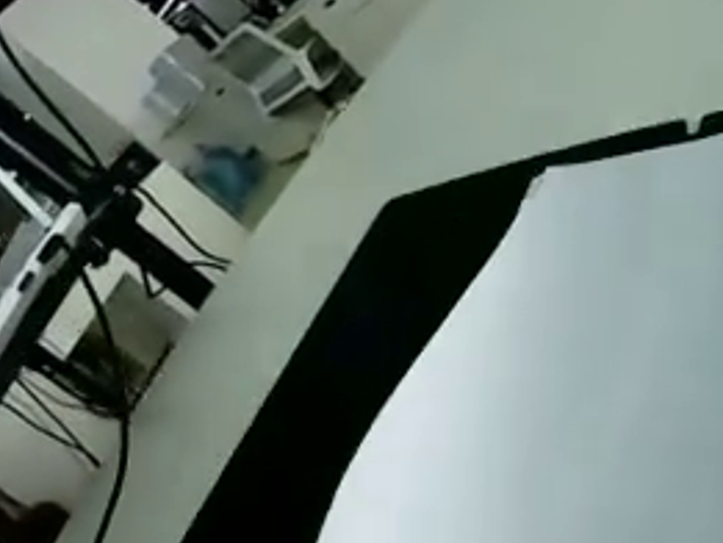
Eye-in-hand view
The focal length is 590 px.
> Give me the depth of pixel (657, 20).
0.277 meters
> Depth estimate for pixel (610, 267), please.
0.180 meters
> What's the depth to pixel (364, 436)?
0.208 meters
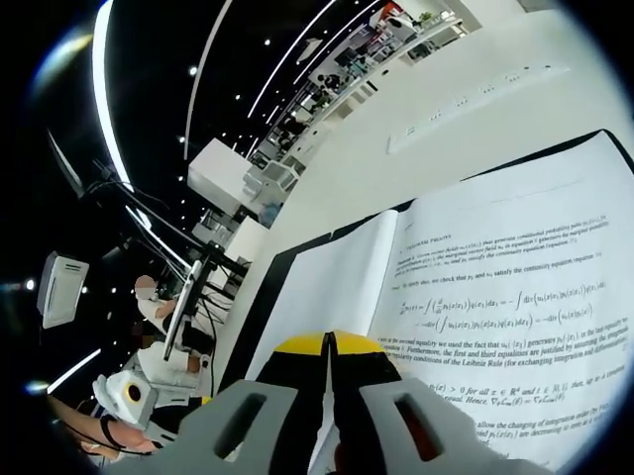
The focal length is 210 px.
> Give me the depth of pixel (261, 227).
1.932 meters
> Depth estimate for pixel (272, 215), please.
3.915 meters
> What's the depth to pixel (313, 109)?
4.498 meters
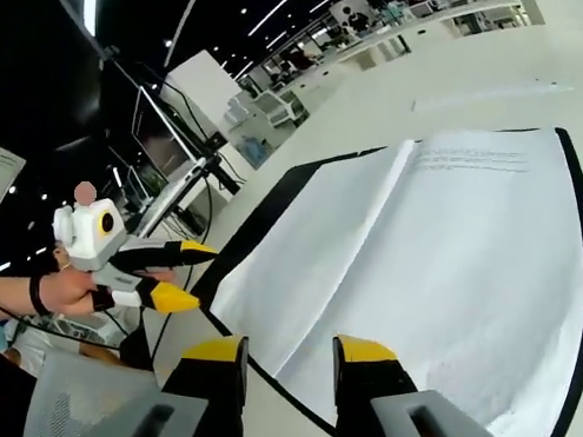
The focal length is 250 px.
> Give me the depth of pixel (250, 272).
0.311 meters
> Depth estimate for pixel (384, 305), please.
0.155 meters
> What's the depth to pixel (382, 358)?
0.087 meters
